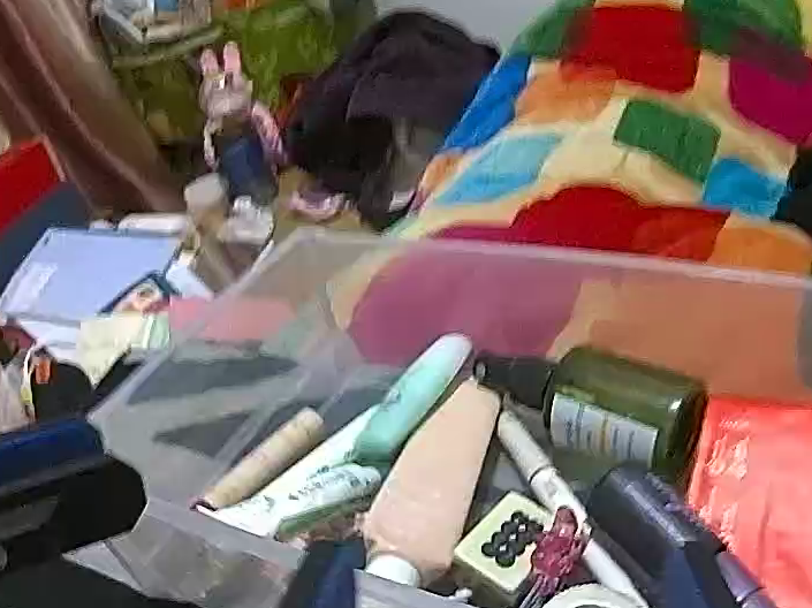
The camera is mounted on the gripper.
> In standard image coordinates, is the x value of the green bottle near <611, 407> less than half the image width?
no
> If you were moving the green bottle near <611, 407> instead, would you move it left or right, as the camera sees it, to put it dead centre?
left
